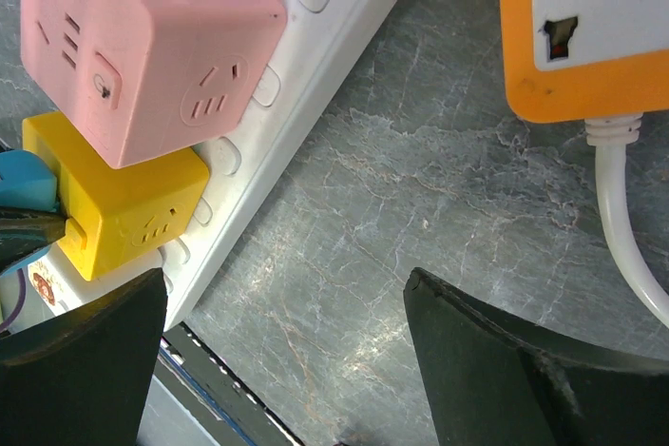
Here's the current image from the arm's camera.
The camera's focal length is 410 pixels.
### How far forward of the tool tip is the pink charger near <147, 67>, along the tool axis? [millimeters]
25 millimeters

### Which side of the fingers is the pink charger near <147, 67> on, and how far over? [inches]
left by 1.5 inches

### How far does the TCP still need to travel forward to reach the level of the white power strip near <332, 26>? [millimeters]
60 millimeters

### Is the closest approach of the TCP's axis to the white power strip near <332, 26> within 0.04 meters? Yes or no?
no

